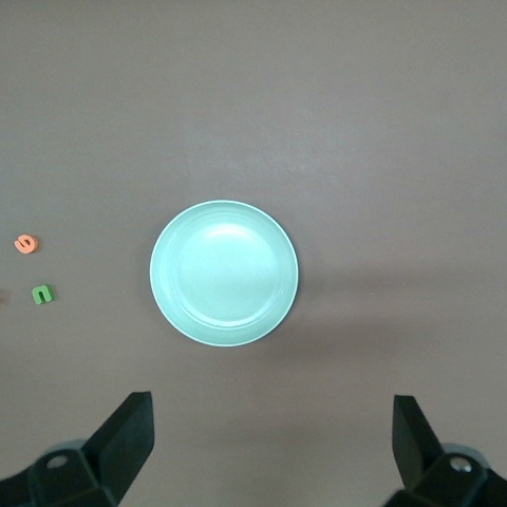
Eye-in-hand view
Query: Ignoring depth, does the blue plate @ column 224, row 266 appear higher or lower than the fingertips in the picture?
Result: Higher
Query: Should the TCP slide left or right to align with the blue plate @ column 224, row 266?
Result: Left
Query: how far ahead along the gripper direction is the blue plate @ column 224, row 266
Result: 40.7 cm
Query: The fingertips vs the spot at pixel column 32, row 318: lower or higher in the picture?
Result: Lower
